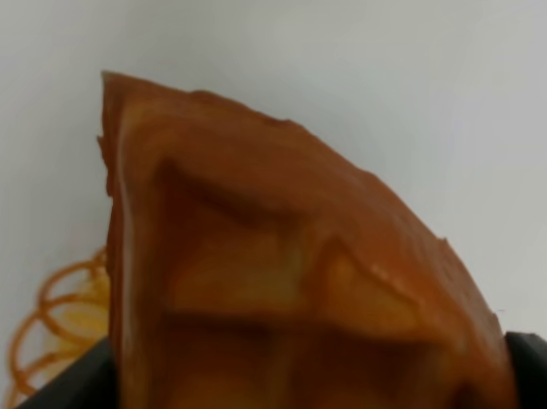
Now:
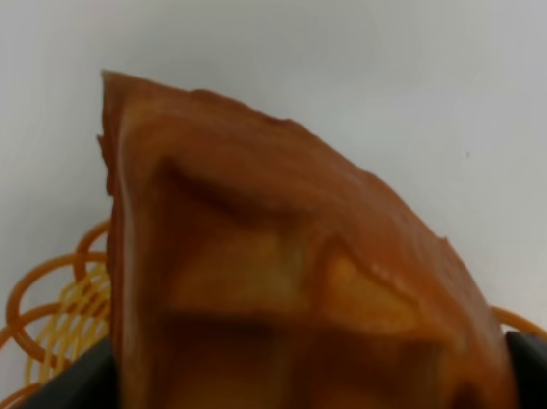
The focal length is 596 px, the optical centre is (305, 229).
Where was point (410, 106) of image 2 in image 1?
[365, 165]
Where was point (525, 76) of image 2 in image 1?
[456, 154]
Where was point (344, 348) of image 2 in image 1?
moved
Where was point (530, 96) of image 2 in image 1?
[457, 171]
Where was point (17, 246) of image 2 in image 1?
[35, 234]
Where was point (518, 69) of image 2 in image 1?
[451, 147]
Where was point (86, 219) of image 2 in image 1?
[95, 220]
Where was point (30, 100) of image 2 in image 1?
[57, 112]
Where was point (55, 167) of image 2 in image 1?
[72, 173]
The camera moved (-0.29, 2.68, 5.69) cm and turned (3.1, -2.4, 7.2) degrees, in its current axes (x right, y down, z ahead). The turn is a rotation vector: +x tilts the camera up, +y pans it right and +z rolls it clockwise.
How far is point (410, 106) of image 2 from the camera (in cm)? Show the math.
Match in image 1: (365, 165)
Lens distortion: small
With the camera's turn undone = (365, 165) rotated by (-3.1, 2.4, -7.2) degrees = (383, 189)
Disparity in y = 189 - 106 = 83 px
Pixels from centre = 189 - 229 = -40 px
Depth = (focal length * move down - pixels from centre * move ahead) / disparity = (596 * 2.68 - (-40) * 5.69) / 83 = (1597.28 - (-227.6)) / 83 = 1824.88 / 83 = 22.0 cm
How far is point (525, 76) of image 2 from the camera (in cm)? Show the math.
Match in image 1: (456, 154)
Lens distortion: small
With the camera's turn undone = (456, 154) rotated by (-3.1, 2.4, -7.2) degrees = (473, 166)
Disparity in y = 166 - 76 = 90 px
Pixels from centre = 166 - 229 = -63 px
Depth = (focal length * move down - pixels from centre * move ahead) / disparity = (596 * 2.68 - (-63) * 5.69) / 90 = (1597.28 - (-358.47)) / 90 = 1955.75 / 90 = 21.7 cm
